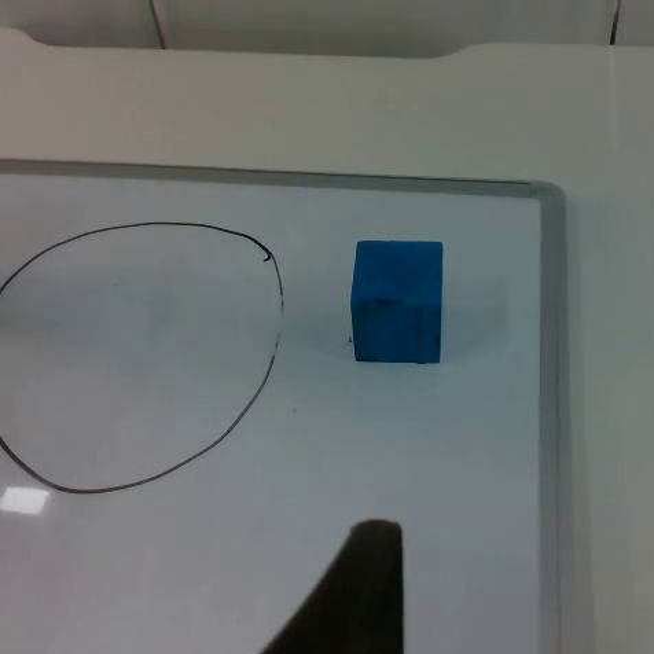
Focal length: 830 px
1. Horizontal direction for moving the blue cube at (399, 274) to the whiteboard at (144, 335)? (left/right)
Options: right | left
left
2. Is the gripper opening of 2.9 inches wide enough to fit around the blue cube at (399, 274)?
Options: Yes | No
Yes
